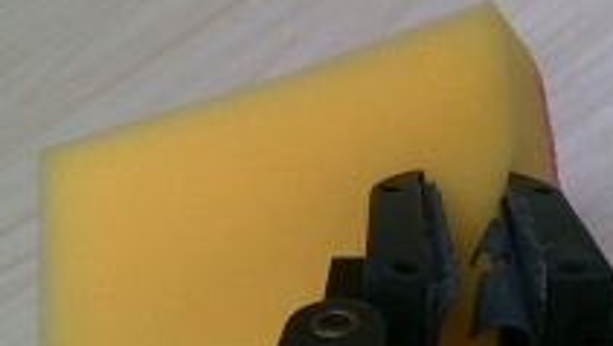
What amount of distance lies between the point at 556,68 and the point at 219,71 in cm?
11.3

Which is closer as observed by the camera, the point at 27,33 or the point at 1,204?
the point at 1,204

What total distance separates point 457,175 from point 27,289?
0.17 metres

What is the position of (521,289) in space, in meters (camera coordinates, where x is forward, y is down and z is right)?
(0.085, 0.016, 0.030)

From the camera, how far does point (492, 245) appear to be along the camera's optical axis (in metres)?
0.10

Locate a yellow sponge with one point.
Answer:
[213,225]

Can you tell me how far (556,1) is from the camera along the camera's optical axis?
0.18 metres

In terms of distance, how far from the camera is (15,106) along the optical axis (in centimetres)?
26.3

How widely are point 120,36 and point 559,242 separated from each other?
0.21m

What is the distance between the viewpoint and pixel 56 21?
0.27 metres

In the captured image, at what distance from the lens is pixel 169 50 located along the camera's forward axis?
238 millimetres

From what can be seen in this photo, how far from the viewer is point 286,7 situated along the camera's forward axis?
22.2cm

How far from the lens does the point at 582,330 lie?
72 millimetres

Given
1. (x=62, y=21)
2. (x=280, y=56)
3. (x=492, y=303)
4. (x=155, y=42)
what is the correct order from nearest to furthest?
(x=492, y=303) < (x=280, y=56) < (x=155, y=42) < (x=62, y=21)

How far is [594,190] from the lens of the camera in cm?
15.6

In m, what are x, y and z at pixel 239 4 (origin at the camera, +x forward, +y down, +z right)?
(0.232, -0.060, -0.022)

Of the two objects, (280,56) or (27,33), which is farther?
(27,33)
